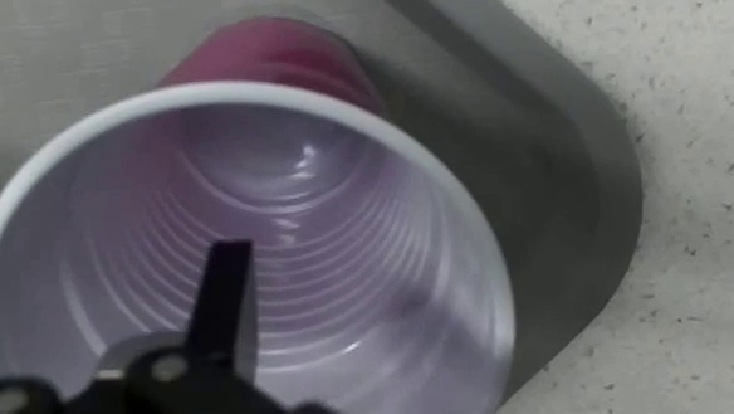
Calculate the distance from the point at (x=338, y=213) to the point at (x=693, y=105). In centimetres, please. 10.9
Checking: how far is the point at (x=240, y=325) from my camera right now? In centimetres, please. 13.1
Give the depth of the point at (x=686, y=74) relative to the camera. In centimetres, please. 26.6
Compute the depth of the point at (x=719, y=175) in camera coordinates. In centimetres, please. 27.9
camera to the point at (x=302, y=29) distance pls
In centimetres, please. 24.7
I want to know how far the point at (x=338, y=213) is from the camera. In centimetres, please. 24.7
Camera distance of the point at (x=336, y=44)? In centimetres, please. 25.1
